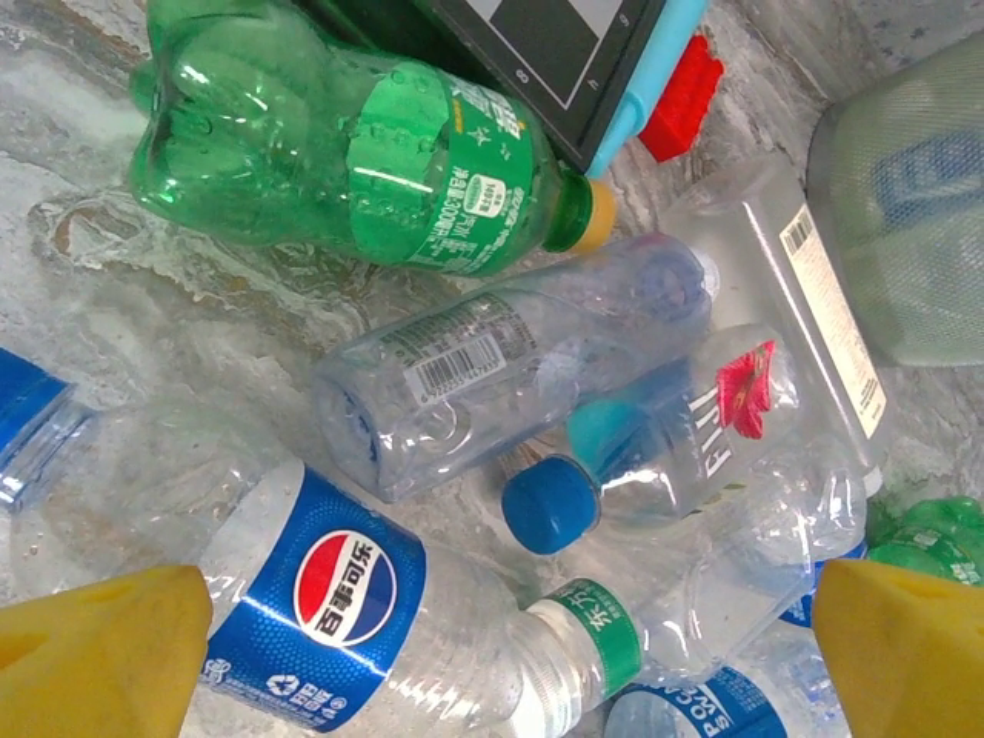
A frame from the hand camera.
If the aim is to nudge the blue cap seen at x=549, y=503 so it ends up nearer the blue label seen at x=331, y=592, should the gripper contact the blue cap seen at x=549, y=503 on its right or left side from the camera's perspective?
a. left
b. right
=> b.
Name the side of the blue cap seen at x=549, y=503 where the blue label seen at x=331, y=592 is, left or right.
a. left
b. right
=> a.
Would a student be correct in claiming the camera is closer to the blue label seen at x=331, y=592 than to the blue cap seen at x=549, y=503?
a. yes
b. no
=> a.
Does the blue cap seen at x=549, y=503 fall short of being as close to the camera as the blue label seen at x=331, y=592?
a. yes
b. no
=> a.
